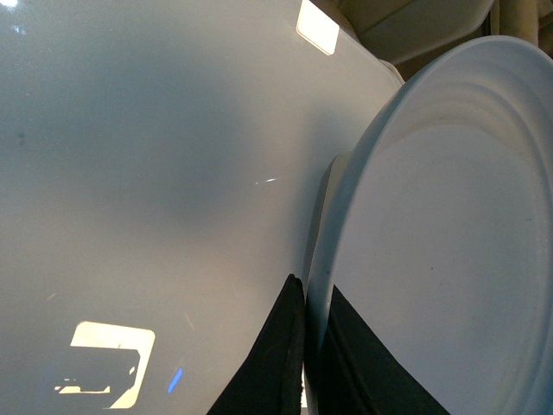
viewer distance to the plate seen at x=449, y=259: 14.9 centimeters
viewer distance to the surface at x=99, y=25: 35.1 centimeters
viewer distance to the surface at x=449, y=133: 14.2 centimeters
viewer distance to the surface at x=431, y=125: 13.5 centimeters
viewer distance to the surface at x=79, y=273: 31.8 centimeters
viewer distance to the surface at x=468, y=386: 16.2 centimeters
